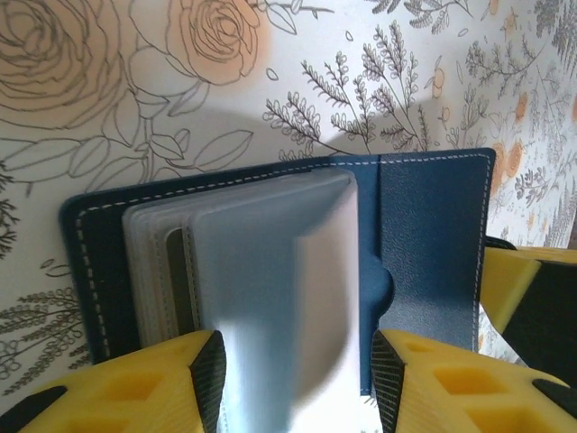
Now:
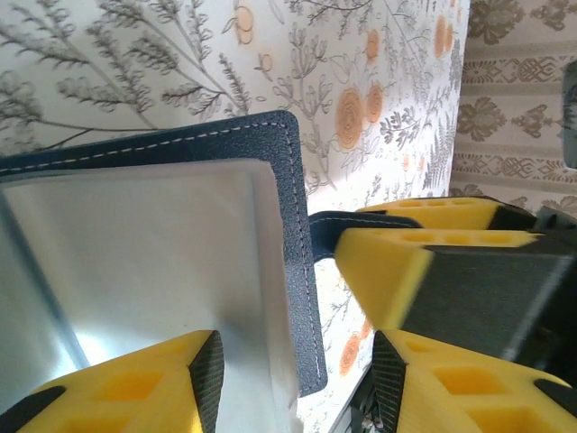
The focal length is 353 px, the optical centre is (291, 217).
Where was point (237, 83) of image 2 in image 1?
[425, 128]
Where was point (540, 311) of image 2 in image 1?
out of view
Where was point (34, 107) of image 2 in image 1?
[317, 131]
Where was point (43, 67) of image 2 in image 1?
[328, 104]
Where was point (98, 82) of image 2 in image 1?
[351, 118]
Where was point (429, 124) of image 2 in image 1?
[556, 186]
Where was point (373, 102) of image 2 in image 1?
[514, 158]
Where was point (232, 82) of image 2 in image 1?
[422, 127]
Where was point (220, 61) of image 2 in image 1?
[418, 110]
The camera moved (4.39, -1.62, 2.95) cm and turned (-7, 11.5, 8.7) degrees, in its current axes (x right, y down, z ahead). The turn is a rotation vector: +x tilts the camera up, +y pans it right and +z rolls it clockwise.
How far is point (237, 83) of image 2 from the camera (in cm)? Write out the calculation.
Same point in image 1: (425, 128)
Lens distortion: small
Without the rotation = (425, 128) rotated by (7, -11.5, -8.7) degrees = (335, 72)
Disparity in x = 335 - 237 = 98 px
Pixels from centre = 335 - 291 = 44 px
Depth = (focal length · move right - pixels from centre · move ahead) / disparity = (353 · 4.39 - 44 · 2.95) / 98 = (1549.67 - 129.8) / 98 = 1419.87 / 98 = 14.5 cm
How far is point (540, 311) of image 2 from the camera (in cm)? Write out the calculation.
Same point in image 1: out of view, so can't triangulate
Depth by eye ≈ 9.6 cm
